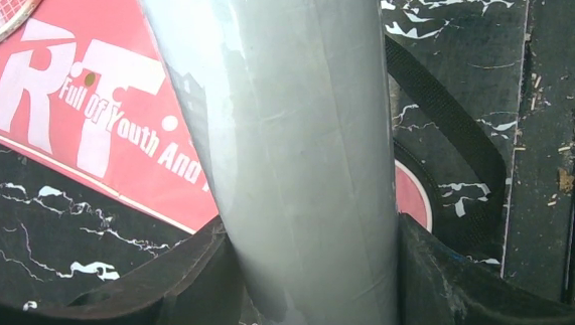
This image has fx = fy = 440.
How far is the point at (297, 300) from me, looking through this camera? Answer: 4.4 inches
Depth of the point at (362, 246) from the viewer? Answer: 4.3 inches
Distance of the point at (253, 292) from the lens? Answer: 4.8 inches
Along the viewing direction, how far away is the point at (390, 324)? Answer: 4.9 inches
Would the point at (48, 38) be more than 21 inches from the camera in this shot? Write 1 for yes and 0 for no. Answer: 0
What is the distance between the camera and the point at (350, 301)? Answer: 4.5 inches
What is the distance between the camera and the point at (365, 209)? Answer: 4.2 inches
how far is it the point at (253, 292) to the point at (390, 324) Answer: 1.6 inches
